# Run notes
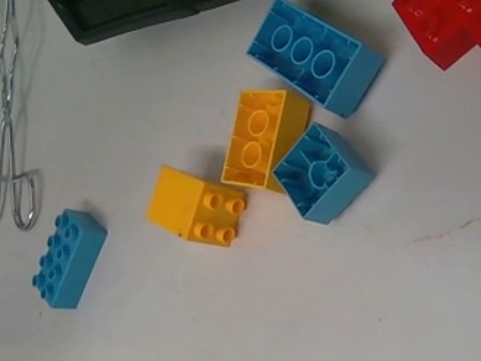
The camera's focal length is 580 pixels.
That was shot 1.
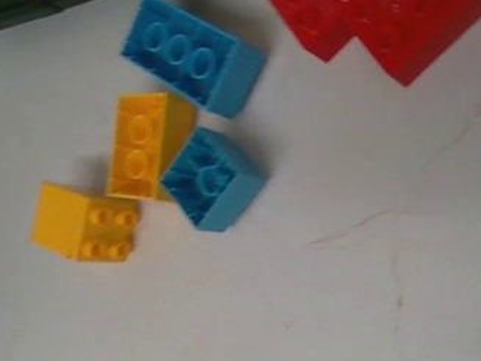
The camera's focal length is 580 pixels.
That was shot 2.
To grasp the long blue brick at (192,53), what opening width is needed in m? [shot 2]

0.031 m

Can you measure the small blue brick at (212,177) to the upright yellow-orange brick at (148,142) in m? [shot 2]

0.036 m

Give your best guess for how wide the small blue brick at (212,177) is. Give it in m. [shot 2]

0.038 m

